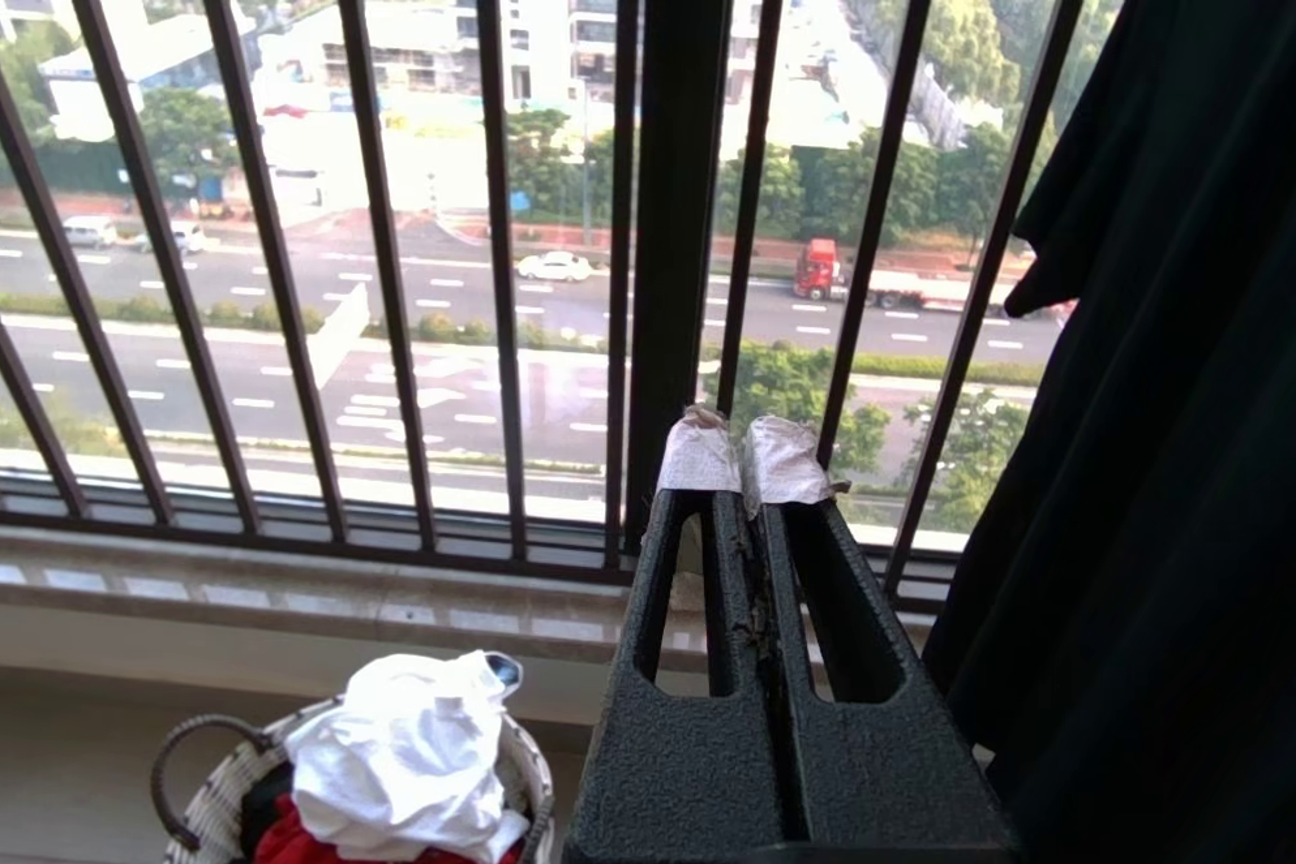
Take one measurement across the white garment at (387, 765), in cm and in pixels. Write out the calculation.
True span ≈ 18.9 cm
Edge pixels: (293, 773), (496, 756)
Span in pixels = √((496 - 293)² + (773 - 756)²) = 204 px
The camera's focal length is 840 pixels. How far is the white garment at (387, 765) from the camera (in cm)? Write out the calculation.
Distance = focal length × true span / span in pixels = 840 × 18.9 / 204 = 77.8 cm
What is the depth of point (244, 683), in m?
1.382
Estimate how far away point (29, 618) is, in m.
1.379
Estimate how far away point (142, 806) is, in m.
1.235
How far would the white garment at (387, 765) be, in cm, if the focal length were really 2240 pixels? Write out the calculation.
Distance = focal length × true span / span in pixels = 2240 × 18.9 / 204 = 207.5 cm
